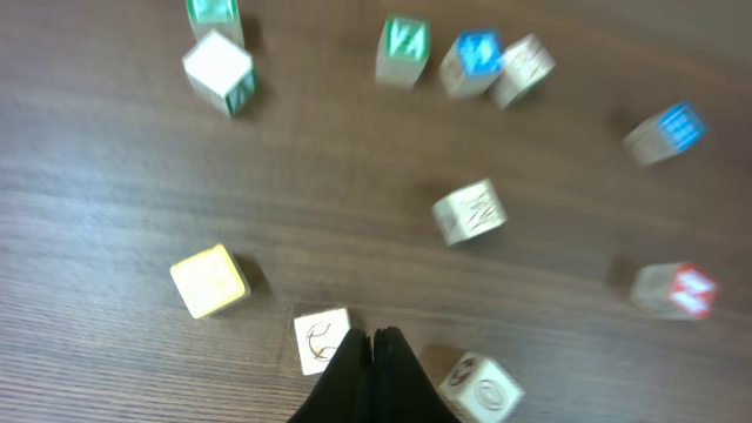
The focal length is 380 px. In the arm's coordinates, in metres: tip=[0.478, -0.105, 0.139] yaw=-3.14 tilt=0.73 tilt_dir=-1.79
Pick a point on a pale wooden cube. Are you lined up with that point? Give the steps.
Pale wooden cube: pixel (322, 328)
Spot straight below the gripper: (330, 327)
Offset right in the picture ≈ -0.005 m
Offset up in the picture ≈ 0.000 m
Picture right, in the arm's axes = (cos(yaw), sin(yaw)) = (cos(-3.14), sin(-3.14)) = (-1.000, -0.002)
Picture up, in the arm's axes = (-sin(yaw), cos(yaw)) = (0.002, -1.000)
Move = offset right × picture right + offset up × picture up = -0.005 × (-1.000, -0.002) + 0.000 × (0.002, -1.000) = (0.005, 0.000) m
Goal = tip + move = (0.478, -0.105) + (0.005, 0.000) = (0.483, -0.105) m
Length of the move = √(0.005² + 0.000²) = 0.005 m
Lined up (within 0.02 m)? 0.005 < 0.02, so yes
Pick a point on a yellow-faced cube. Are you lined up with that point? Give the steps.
Yellow-faced cube: pixel (209, 281)
Spot straight below the gripper: (330, 327)
Offset right in the picture ≈ -0.066 m
Offset up in the picture ≈ 0.023 m
Picture right, in the arm's axes = (cos(yaw), sin(yaw)) = (cos(-3.14), sin(-3.14)) = (-1.000, -0.002)
Picture up, in the arm's axes = (-sin(yaw), cos(yaw)) = (0.002, -1.000)
Move = offset right × picture right + offset up × picture up = -0.066 × (-1.000, -0.002) + 0.023 × (0.002, -1.000) = (0.066, -0.023) m
Goal = tip + move = (0.478, -0.105) + (0.066, -0.023) = (0.544, -0.128) m
Length of the move = √(0.066² + (-0.023)²) = 0.070 m
Lined up (within 0.02 m)? 0.070 ≥ 0.02, so no
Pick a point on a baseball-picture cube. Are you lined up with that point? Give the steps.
Baseball-picture cube: pixel (675, 289)
Spot straight below the gripper: (330, 327)
Offset right in the picture ≈ 0.233 m
Offset up in the picture ≈ 0.026 m
Picture right, in the arm's axes = (cos(yaw), sin(yaw)) = (cos(-3.14), sin(-3.14)) = (-1.000, -0.002)
Picture up, in the arm's axes = (-sin(yaw), cos(yaw)) = (0.002, -1.000)
Move = offset right × picture right + offset up × picture up = 0.233 × (-1.000, -0.002) + 0.026 × (0.002, -1.000) = (-0.233, -0.026) m
Goal = tip + move = (0.478, -0.105) + (-0.233, -0.026) = (0.245, -0.131) m
Length of the move = √((-0.233)² + (-0.026)²) = 0.234 m
Lined up (within 0.02 m)? 0.234 ≥ 0.02, so no
